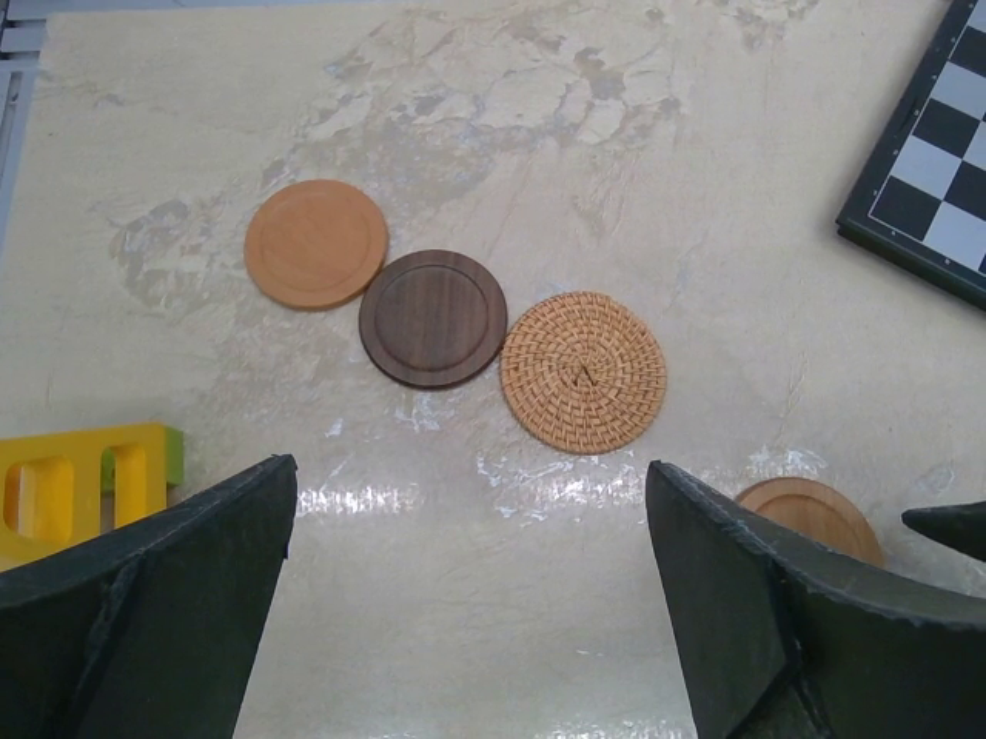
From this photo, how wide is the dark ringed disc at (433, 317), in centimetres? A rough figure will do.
about 9 cm

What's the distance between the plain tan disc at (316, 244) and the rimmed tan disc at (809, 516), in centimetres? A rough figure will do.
about 33 cm

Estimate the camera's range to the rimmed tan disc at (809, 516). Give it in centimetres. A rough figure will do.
about 33 cm

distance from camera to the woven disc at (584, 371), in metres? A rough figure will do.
about 0.36 m

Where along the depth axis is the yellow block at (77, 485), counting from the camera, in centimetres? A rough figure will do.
about 25 cm

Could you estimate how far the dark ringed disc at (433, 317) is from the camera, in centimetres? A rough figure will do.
about 36 cm

